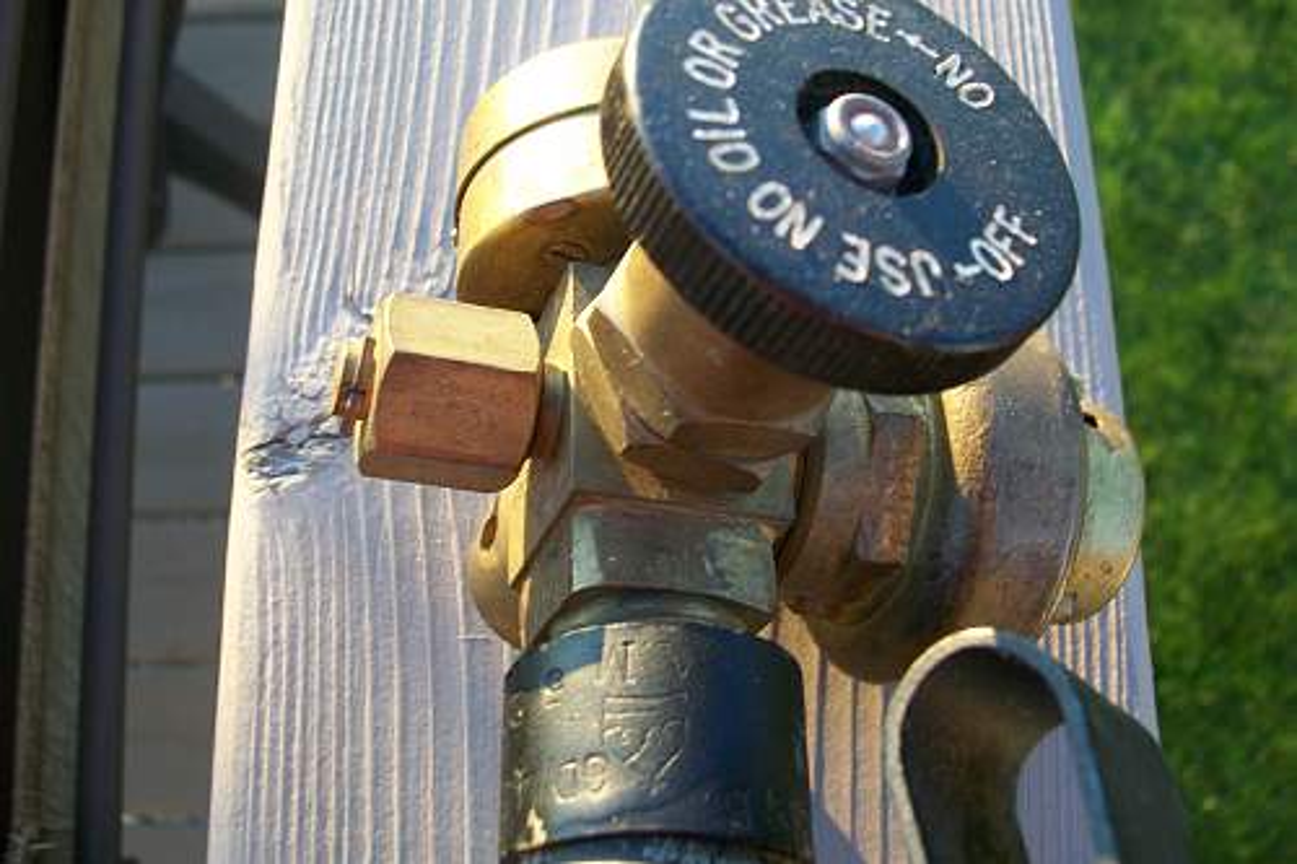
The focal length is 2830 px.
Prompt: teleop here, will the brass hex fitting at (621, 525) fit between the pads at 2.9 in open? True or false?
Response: True

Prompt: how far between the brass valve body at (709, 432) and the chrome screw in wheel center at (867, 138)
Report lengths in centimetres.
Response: Close to 3.9 cm.

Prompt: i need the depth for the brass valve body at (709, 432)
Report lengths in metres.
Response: Around 0.291 m.

